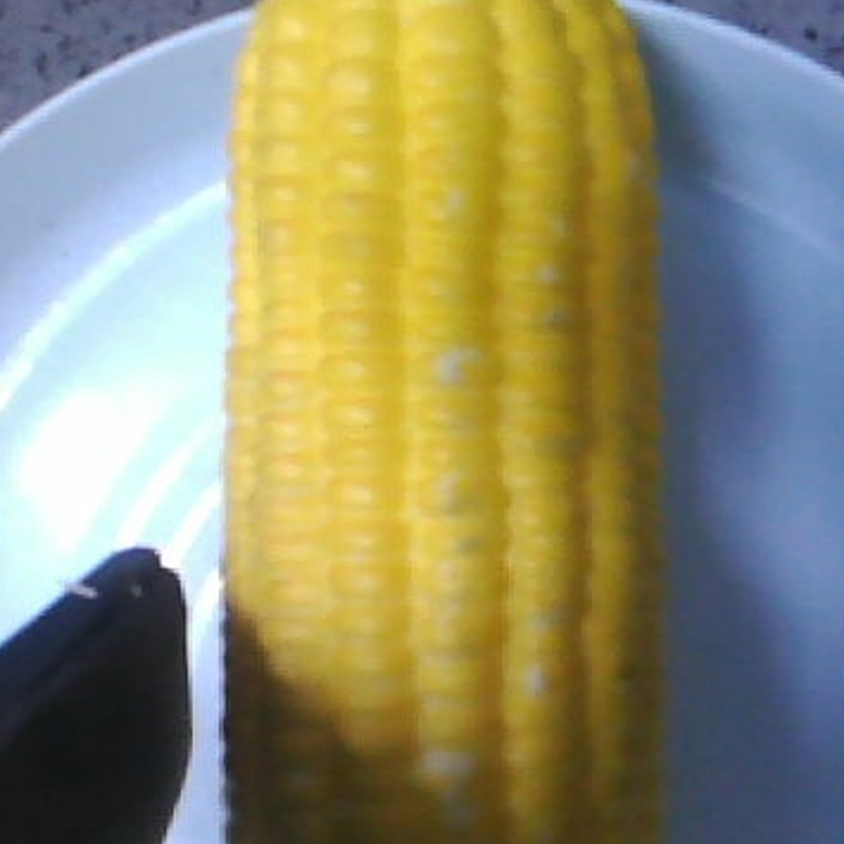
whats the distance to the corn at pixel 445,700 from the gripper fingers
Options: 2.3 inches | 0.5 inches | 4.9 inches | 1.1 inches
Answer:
0.5 inches
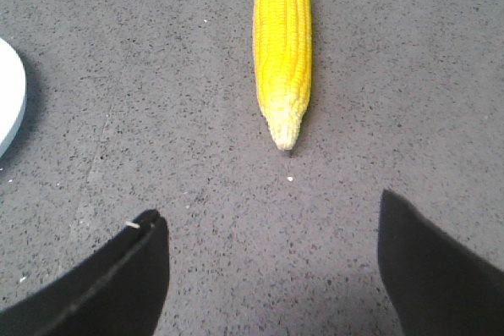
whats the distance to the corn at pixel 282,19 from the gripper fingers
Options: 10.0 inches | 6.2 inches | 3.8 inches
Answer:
10.0 inches
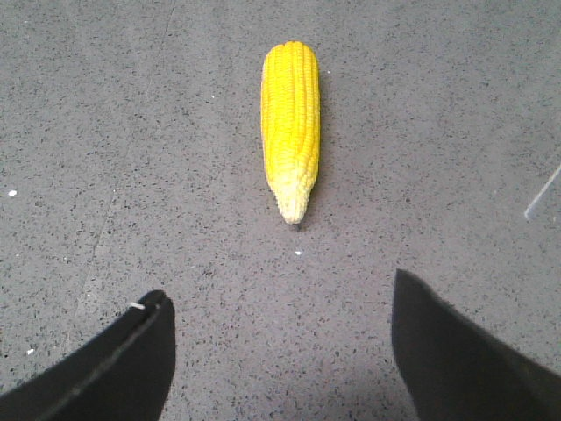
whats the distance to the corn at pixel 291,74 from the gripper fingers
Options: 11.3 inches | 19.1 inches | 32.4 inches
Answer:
11.3 inches
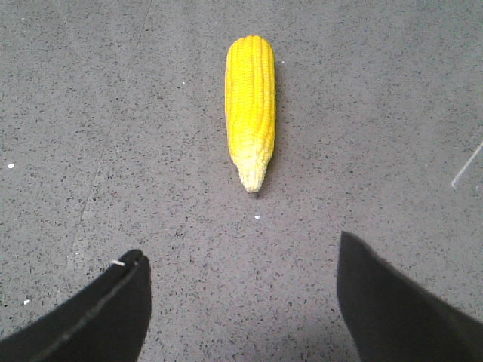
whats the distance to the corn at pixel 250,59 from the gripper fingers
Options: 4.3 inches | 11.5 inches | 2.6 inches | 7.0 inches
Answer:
11.5 inches
